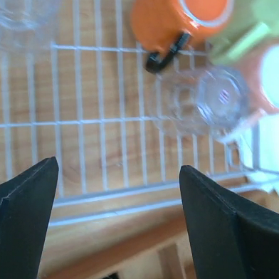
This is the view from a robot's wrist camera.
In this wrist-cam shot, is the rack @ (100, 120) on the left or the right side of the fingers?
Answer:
left
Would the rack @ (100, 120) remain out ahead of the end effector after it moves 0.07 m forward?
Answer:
yes
